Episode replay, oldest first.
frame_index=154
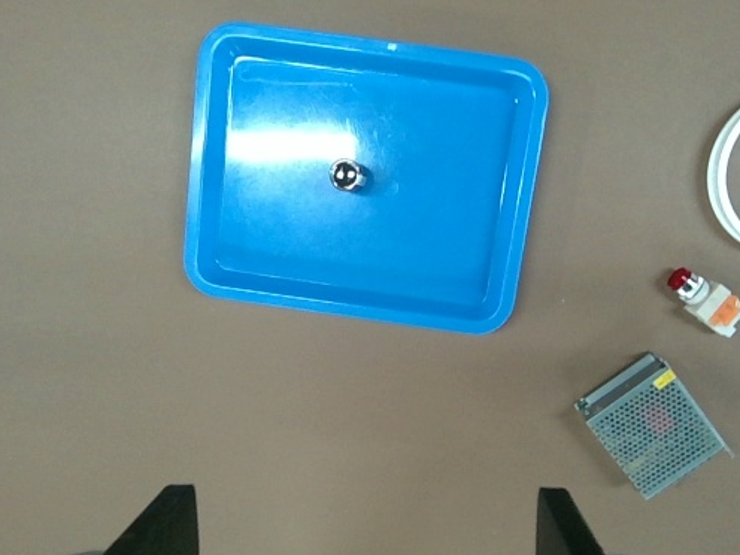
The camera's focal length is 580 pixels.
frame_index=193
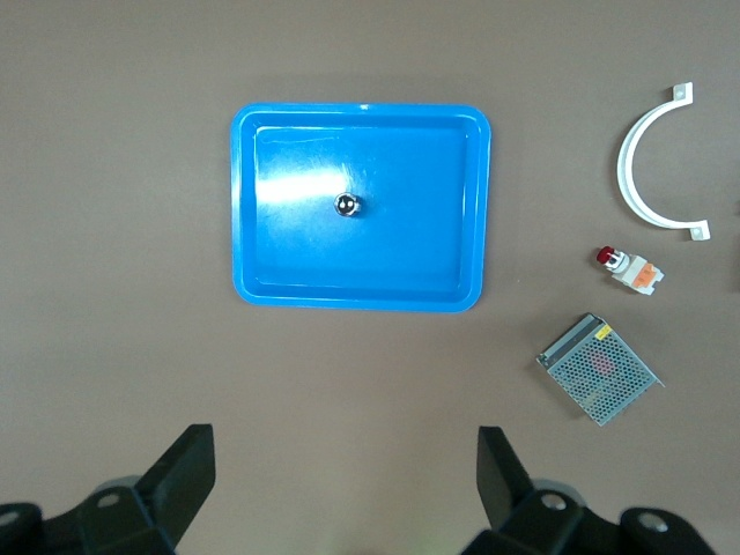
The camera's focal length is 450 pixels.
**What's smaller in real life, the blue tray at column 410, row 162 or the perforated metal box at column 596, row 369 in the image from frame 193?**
The perforated metal box

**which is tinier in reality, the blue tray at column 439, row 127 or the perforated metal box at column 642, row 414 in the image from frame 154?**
The perforated metal box

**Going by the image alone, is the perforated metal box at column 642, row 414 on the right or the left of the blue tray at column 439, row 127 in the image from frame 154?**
Right

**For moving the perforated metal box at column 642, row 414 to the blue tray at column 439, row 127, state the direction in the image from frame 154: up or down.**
Up

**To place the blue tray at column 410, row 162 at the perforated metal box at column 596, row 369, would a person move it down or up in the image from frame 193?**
Down

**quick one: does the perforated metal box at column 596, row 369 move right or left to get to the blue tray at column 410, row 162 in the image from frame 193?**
Left

